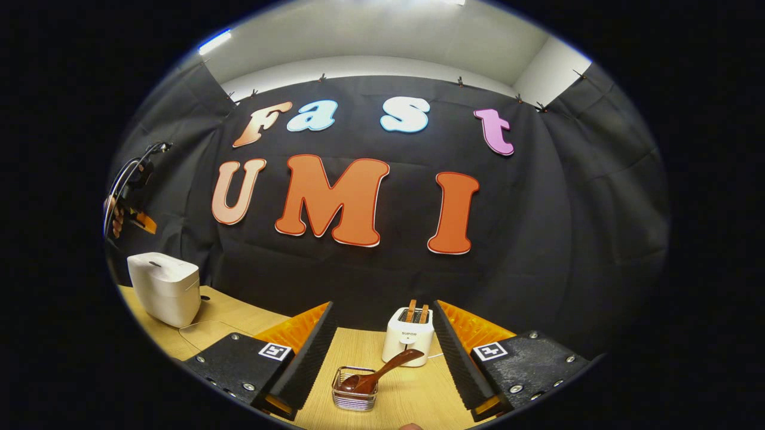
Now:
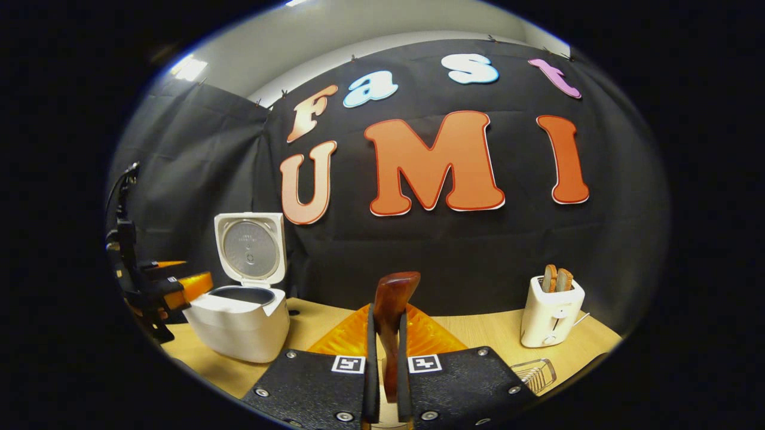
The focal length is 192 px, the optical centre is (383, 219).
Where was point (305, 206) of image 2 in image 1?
[228, 208]
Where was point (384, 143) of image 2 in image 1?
[299, 173]
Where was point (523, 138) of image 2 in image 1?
[415, 191]
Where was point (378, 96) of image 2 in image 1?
[314, 127]
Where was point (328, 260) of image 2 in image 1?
[237, 260]
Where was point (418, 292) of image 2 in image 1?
[300, 300]
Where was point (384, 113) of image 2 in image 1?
[311, 145]
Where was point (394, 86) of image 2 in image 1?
[331, 120]
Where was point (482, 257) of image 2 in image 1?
[353, 282]
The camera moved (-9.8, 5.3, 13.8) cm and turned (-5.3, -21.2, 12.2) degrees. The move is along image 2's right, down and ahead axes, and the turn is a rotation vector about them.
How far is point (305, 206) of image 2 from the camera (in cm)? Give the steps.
In image 1: (228, 208)
Lens distortion: too large to triangulate
Estimated depth ≈ 64.8 cm
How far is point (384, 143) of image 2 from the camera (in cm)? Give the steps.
In image 1: (299, 173)
Lens distortion: too large to triangulate
Estimated depth ≈ 52.2 cm
